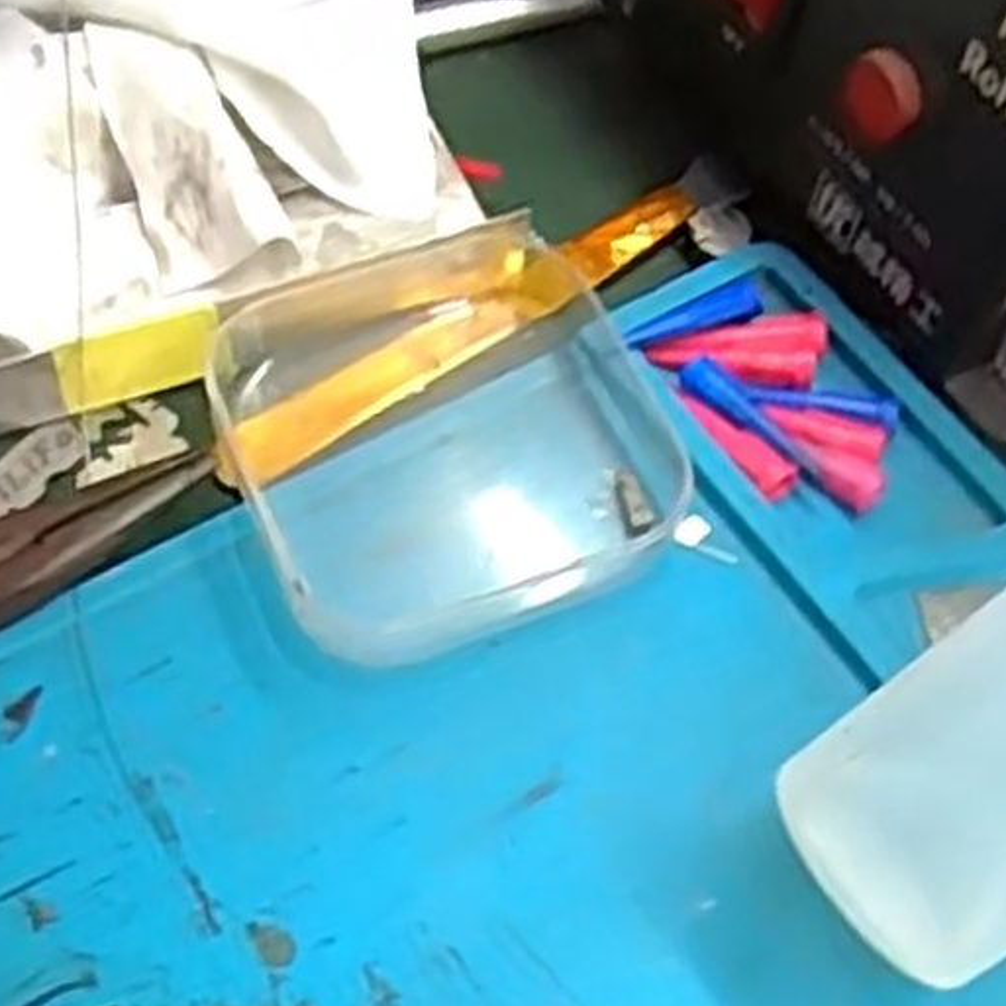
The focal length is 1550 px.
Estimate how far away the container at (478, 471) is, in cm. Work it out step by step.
Edges: (257, 531), (649, 372)
True span ≈ 6.5 cm
Span in pixels = √((649 - 257)² + (531 - 372)²) = 423 px
Depth = focal length · true span / span in pixels = 1550 · 6.5 / 423 = 23.8 cm
